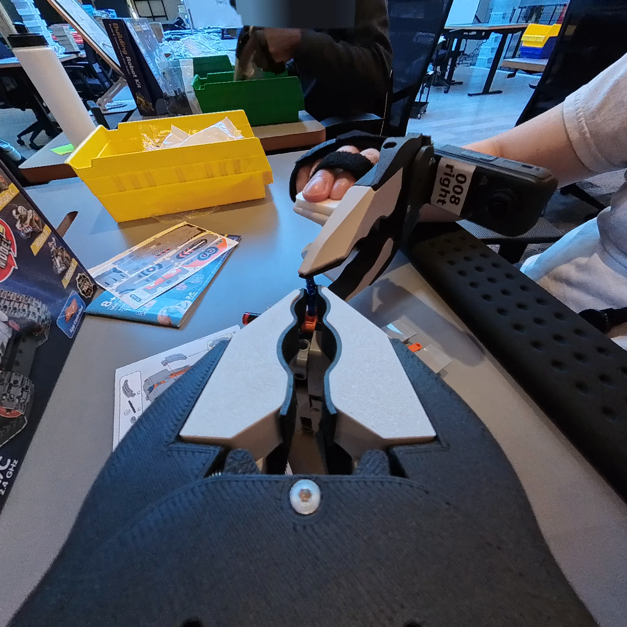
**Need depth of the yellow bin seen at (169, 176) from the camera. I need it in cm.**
approximately 42.6 cm

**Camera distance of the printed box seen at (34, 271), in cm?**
approximately 25.0 cm

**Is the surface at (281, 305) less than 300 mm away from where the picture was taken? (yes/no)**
yes

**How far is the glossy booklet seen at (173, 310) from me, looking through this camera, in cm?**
approximately 30.8 cm

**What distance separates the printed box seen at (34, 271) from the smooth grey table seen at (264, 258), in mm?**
approximately 237 mm

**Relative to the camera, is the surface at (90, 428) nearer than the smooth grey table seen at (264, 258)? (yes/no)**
yes

